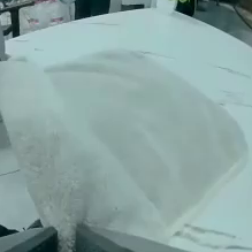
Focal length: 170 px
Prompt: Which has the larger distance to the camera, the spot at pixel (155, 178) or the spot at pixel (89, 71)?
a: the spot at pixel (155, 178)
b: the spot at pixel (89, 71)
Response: b

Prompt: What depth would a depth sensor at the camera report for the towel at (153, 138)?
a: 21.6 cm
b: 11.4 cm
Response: a

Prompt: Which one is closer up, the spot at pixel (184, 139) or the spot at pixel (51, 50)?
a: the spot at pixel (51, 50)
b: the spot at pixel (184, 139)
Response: b

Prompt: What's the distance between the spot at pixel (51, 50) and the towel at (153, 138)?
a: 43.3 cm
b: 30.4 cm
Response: b

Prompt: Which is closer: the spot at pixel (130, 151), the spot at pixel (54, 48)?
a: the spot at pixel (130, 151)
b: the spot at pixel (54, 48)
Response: a

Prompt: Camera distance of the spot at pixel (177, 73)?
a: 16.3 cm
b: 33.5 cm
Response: b

